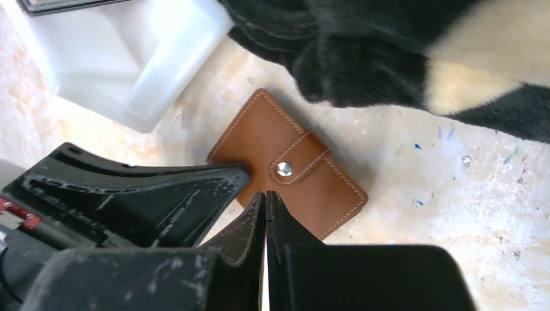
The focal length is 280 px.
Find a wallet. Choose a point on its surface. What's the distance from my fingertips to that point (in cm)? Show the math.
Where the fingertips would meet: pixel (267, 196), depth ≈ 14.9 cm
Wallet: pixel (281, 152), depth ≈ 18.9 cm
Ahead = object depth - fingertip depth = 18.9 - 14.9 = 4.0 cm
Right of the fingertips ≈ 0.8 cm
Down from the fingertips ≈ -2.4 cm
Total distance = sqrt(ahead^2 + right^2 + down^2) = sqrt(4.0^2 + 0.8^2 + (-2.4)^2) = 4.7 cm
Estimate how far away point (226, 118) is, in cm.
22.5
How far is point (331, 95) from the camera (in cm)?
12.9
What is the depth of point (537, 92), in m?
0.094
